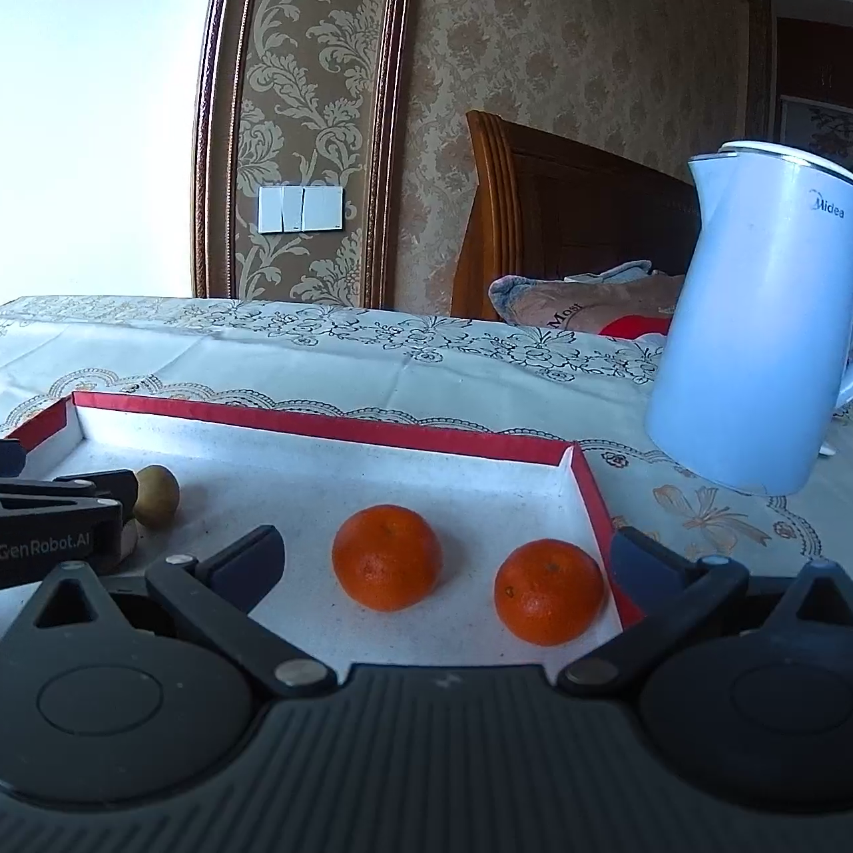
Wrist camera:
Trimming a strip off just one side edge, which side, right or left, would you crop to cut out the white kettle located at (752, 382) but keep the orange located at (385, 551)?
Right
Does a push to the left in the image carry the orange located at (385, 551) toward or away from the white kettle located at (752, 382)?
Away from
Which of the white kettle located at (752, 382) or the orange located at (385, 551) leaves more empty space between itself and the top of the image?
The orange
Flicking between left and right images of a stereo camera here, which would appear to jump less: the white kettle located at (752, 382) or the orange located at (385, 551)?
The white kettle
